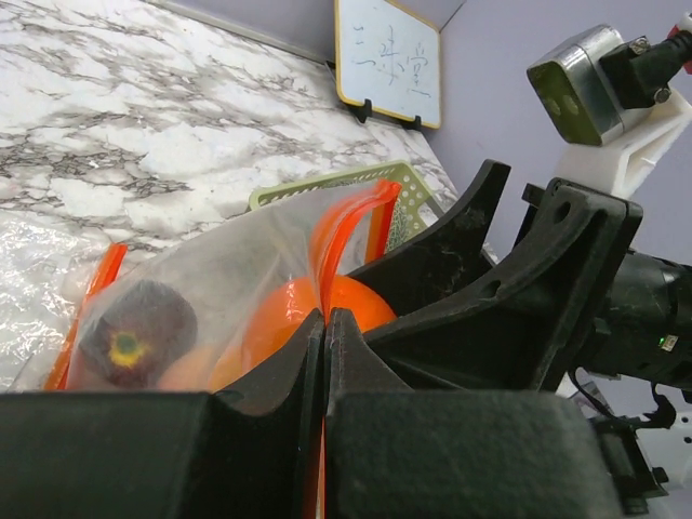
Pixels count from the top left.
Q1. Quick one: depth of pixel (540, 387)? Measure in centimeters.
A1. 14.6 cm.

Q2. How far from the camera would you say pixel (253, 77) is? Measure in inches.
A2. 24.8 in.

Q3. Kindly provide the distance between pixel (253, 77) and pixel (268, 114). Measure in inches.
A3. 3.0 in.

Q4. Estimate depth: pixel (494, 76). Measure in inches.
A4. 32.1 in.

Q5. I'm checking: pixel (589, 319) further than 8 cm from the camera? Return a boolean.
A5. True

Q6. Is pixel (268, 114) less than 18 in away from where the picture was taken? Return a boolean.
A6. False

